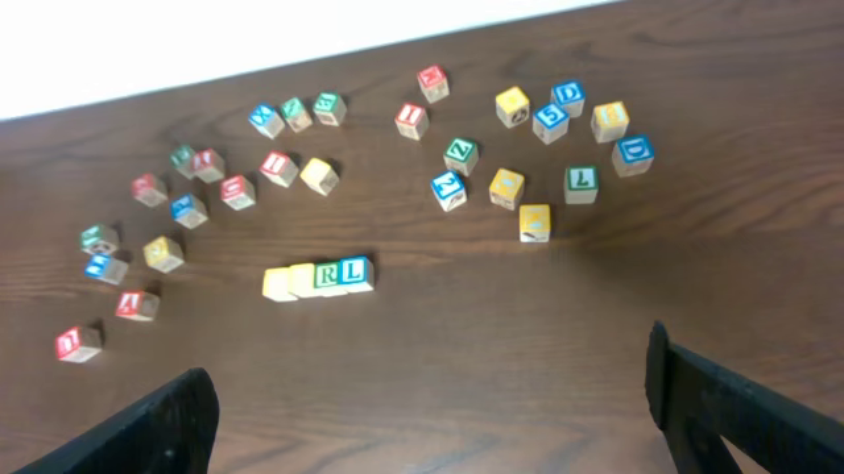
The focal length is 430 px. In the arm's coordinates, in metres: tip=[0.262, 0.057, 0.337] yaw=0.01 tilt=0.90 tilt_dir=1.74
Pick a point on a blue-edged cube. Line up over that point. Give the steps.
Blue-edged cube: pixel (446, 184)
Going straight down, the gripper lands at: (493, 430)
Error right in the image ≈ -0.032 m
Error up in the image ≈ 0.250 m
Image right, in the arm's axes = (cos(yaw), sin(yaw)) = (cos(0.01), sin(0.01)) = (1.000, 0.010)
Image up, in the arm's axes = (-sin(yaw), cos(yaw)) = (-0.010, 1.000)
Move = error right × image right + error up × image up = -0.032 × (1.000, 0.010) + 0.250 × (-0.010, 1.000) = (-0.035, 0.250) m
Goal = tip + move = (0.262, 0.057) + (-0.035, 0.250) = (0.227, 0.307) m
Length of the move = √((-0.035)² + 0.250²) = 0.252 m
Lined up before moving (within 0.02 m)? 0.252 ≥ 0.02, so no
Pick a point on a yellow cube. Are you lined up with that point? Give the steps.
Yellow cube: pixel (534, 215)
Going straight down, the gripper lands at: (493, 430)
Error right in the image ≈ 0.059 m
Error up in the image ≈ 0.202 m
Image right, in the arm's axes = (cos(yaw), sin(yaw)) = (cos(0.01), sin(0.01)) = (1.000, 0.010)
Image up, in the arm's axes = (-sin(yaw), cos(yaw)) = (-0.010, 1.000)
Move = error right × image right + error up × image up = 0.059 × (1.000, 0.010) + 0.202 × (-0.010, 1.000) = (0.057, 0.203) m
Goal = tip + move = (0.262, 0.057) + (0.057, 0.203) = (0.319, 0.260) m
Length of the move = √(0.057² + 0.203²) = 0.211 m
Lined up (within 0.02 m)? 0.211 ≥ 0.02, so no
